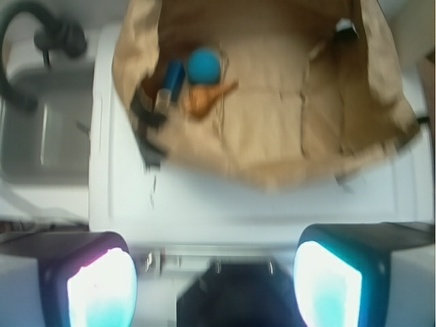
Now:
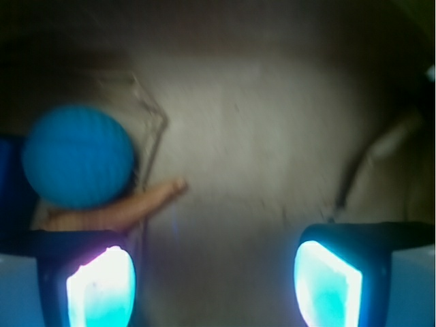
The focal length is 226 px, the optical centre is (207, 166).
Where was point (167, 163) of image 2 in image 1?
[230, 76]
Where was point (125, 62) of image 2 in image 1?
[212, 39]
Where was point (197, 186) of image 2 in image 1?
[243, 84]
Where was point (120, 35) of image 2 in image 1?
[210, 29]
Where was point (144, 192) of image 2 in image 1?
[222, 85]
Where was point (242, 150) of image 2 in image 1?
[260, 69]
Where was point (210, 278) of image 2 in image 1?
[251, 121]
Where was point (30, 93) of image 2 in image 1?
[174, 53]
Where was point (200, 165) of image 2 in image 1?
[243, 76]
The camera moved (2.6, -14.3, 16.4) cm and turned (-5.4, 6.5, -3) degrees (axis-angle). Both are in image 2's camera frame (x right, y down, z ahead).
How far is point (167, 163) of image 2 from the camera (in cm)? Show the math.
Match in image 1: (230, 76)
Lens distortion: small
Corrected for the turn = (230, 76) rotated by (5.4, -6.5, 3) degrees = (210, 52)
Disparity in y = 52 - 163 = -111 px
Pixels from centre = 52 - 166 = -114 px
Depth = (focal length * move down - pixels from centre * move ahead) / disparity = (226 * (-14.3) - (-114) * 16.4) / (-111) = (-3231.8 - (-1869.6)) / (-111) = -1362.2 / (-111) = 12.3 cm
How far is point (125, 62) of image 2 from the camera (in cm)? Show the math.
Match in image 1: (212, 39)
Lens distortion: small
Corrected for the turn = (212, 39) rotated by (5.4, -6.5, 3) degrees = (193, 9)
Disparity in x = 193 - 125 = 68 px
Pixels from centre = 193 - 207 = -14 px
Depth = (focal length * move right - pixels from centre * move ahead) / disparity = (226 * 2.6 - (-14) * 16.4) / 68 = (587.6 - (-229.6)) / 68 = 817.2 / 68 = 12.0 cm
